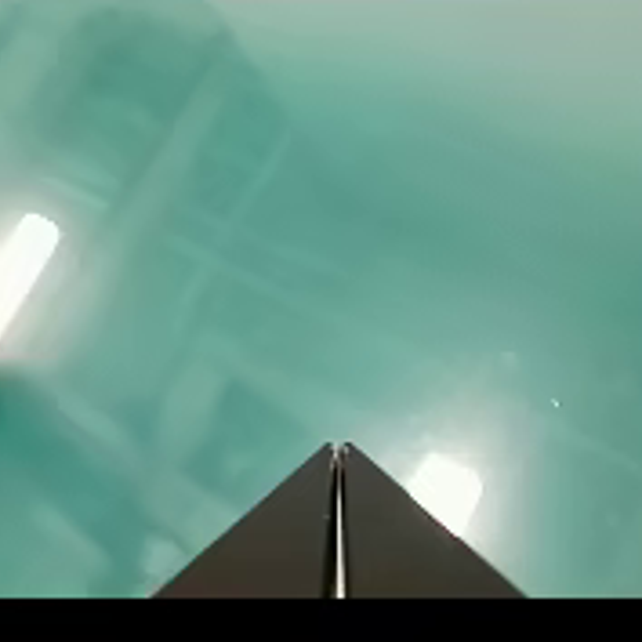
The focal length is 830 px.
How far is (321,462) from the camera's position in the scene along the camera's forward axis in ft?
0.52

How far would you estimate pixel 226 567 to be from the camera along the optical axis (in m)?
0.11

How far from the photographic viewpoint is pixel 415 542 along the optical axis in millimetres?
119

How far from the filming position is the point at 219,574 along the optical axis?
11.0cm

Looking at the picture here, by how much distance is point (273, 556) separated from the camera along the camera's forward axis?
4.54 inches

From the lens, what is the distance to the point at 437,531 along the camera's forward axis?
4.88 inches

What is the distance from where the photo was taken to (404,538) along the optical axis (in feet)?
0.40
